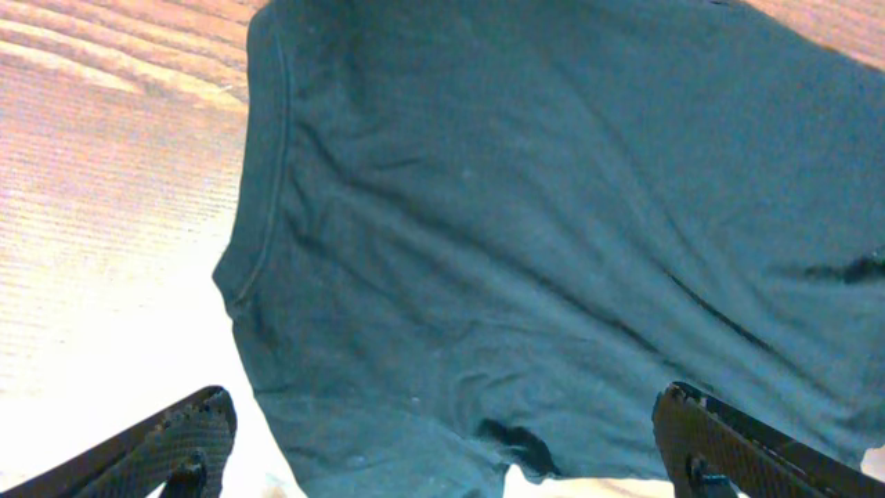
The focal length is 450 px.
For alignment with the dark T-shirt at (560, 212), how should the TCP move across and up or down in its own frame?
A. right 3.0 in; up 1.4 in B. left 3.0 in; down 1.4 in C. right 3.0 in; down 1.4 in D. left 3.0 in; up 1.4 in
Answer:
C
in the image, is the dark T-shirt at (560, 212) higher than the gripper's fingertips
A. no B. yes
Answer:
B
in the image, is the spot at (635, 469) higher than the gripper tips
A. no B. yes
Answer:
A
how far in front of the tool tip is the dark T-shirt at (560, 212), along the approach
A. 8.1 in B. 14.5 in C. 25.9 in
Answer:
A
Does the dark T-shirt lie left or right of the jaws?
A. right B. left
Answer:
A
